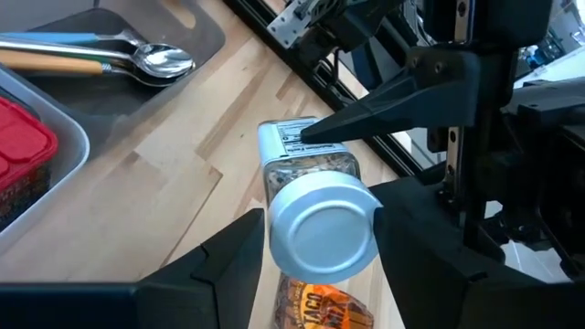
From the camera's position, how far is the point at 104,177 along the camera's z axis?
260mm

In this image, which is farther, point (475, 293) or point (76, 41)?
point (76, 41)

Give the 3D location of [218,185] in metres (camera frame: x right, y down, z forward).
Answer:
(-0.086, 0.020, 0.334)

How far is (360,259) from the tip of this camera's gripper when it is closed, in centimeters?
2.4

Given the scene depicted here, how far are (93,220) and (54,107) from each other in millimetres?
102

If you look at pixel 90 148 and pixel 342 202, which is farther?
pixel 90 148

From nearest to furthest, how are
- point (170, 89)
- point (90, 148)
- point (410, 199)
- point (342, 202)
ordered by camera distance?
1. point (342, 202)
2. point (410, 199)
3. point (90, 148)
4. point (170, 89)

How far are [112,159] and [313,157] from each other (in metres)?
0.225

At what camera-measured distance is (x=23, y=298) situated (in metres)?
0.036

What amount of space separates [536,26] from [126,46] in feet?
1.115

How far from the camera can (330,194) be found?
0.105 metres

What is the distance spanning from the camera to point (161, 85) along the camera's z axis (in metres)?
0.311

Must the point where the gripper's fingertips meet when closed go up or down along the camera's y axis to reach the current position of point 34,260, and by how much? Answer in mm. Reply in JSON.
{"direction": "down", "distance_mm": 47}

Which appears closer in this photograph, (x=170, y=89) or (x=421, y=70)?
(x=421, y=70)

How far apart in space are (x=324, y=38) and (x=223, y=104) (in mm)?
227

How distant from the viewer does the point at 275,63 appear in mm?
513

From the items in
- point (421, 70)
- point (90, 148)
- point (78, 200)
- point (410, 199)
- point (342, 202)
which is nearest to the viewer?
point (342, 202)

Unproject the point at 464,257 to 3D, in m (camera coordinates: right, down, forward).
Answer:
(0.039, 0.021, 0.068)

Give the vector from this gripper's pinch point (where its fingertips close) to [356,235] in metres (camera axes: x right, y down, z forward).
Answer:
(0.013, 0.007, 0.002)

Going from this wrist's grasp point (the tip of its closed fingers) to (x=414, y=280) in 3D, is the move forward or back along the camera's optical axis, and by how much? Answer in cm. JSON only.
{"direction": "back", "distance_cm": 3.1}

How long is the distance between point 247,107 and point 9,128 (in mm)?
283

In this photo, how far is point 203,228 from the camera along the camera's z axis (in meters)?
0.299

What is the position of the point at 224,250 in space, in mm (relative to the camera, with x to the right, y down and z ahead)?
(-17, 20, 72)

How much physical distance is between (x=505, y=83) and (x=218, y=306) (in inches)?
5.53

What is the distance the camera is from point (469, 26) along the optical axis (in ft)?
0.423

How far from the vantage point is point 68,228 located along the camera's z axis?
0.227 m

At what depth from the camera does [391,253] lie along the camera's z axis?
0.092 m
